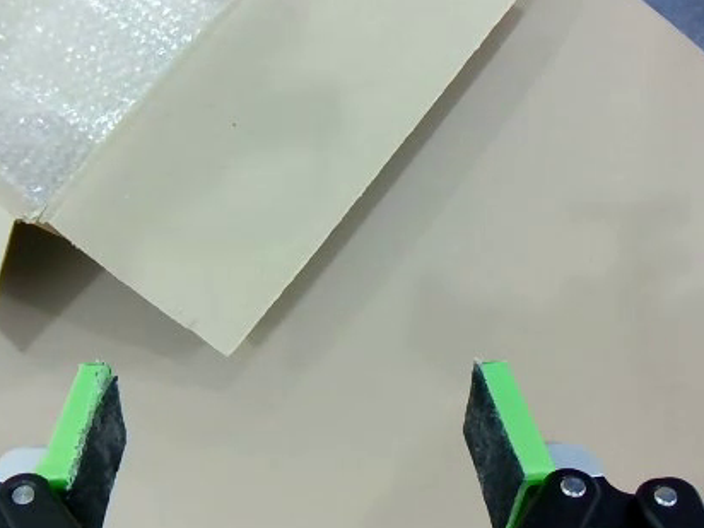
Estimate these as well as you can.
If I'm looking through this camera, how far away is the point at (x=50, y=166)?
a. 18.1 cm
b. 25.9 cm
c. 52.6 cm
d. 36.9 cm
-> d
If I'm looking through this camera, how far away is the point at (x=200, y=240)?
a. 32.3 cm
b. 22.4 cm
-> a
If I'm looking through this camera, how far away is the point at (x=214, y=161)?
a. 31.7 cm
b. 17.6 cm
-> a
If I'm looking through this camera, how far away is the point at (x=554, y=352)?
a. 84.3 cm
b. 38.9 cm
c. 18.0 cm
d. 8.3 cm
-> b
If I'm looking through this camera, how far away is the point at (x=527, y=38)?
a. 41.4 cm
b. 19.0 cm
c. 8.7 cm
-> a
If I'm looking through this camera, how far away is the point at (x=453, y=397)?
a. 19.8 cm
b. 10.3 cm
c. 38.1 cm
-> c
